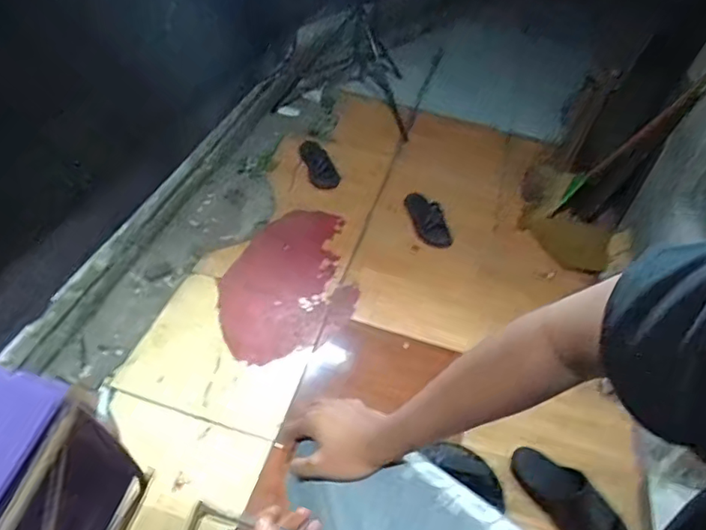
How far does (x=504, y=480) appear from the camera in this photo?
1177mm

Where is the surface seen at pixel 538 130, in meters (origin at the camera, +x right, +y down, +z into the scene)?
(0.683, -0.494, 2.081)

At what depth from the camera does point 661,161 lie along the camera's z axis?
1381 mm

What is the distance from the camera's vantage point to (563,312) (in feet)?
1.563

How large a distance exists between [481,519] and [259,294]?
3.360 ft

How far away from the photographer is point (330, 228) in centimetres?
172.7

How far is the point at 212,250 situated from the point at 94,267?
0.325m

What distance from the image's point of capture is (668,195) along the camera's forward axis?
4.503ft

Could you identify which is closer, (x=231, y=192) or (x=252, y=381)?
(x=252, y=381)

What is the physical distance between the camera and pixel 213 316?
144.4cm

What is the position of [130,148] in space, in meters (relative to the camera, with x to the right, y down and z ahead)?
(-0.782, -0.408, 1.989)

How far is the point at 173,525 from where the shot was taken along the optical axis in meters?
1.094

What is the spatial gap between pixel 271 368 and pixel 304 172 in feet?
2.506

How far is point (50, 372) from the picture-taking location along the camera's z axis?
126.3 cm

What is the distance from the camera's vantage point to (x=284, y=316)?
148.4 centimetres

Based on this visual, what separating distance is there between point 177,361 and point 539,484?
2.776 ft

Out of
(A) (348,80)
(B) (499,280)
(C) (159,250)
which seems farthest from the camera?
(A) (348,80)

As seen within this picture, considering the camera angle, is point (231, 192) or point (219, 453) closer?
point (219, 453)

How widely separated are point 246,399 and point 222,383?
0.074 meters

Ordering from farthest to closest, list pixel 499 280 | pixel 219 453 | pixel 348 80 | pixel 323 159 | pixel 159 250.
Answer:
1. pixel 348 80
2. pixel 323 159
3. pixel 499 280
4. pixel 159 250
5. pixel 219 453

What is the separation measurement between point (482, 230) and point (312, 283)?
556mm

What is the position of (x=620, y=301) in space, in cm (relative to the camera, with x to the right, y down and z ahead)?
(18.8, 2.6, 39.7)
